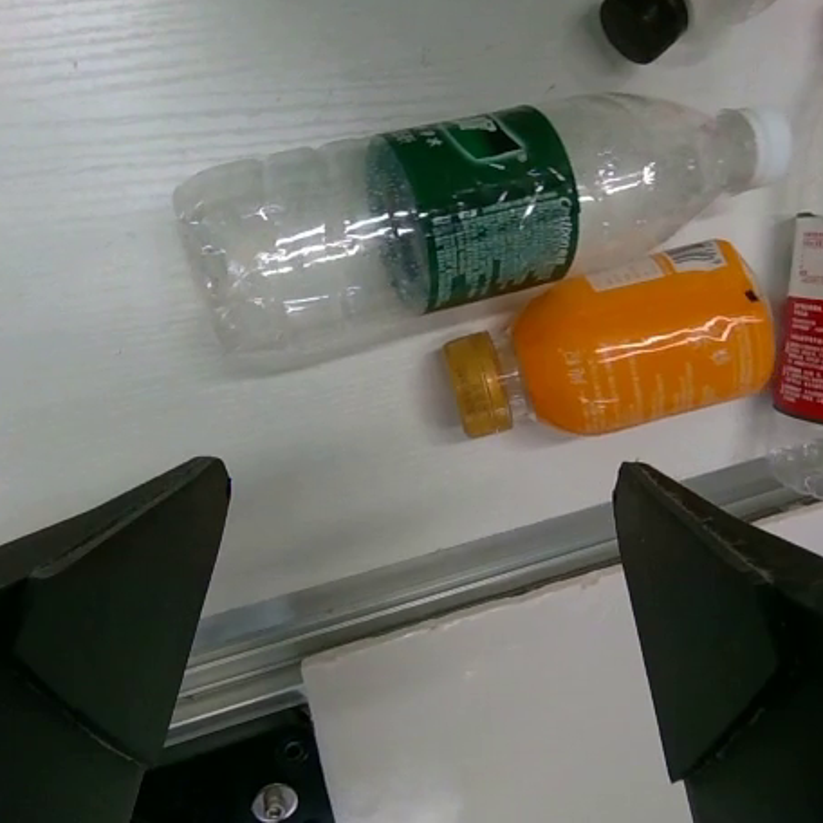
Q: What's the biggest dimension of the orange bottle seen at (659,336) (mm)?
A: 116 mm
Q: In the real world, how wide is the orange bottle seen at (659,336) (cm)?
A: 5.7 cm
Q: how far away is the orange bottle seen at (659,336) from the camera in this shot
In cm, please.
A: 24.9 cm
